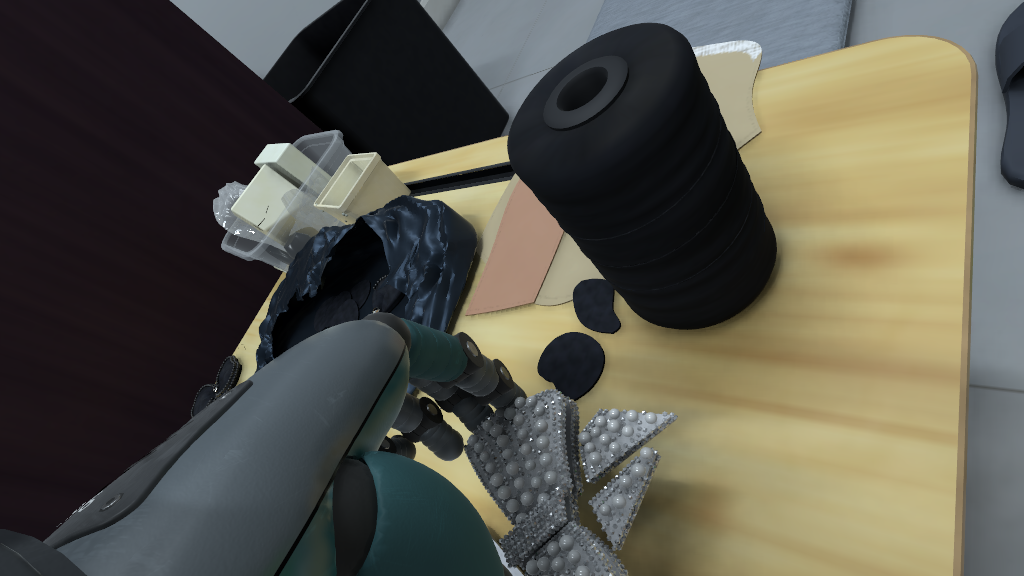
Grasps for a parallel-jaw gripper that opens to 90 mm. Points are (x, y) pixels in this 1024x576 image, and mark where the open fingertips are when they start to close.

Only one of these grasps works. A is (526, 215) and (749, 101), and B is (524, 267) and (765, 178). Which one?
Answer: A

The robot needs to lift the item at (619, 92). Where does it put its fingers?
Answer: [[527, 220], [734, 76]]

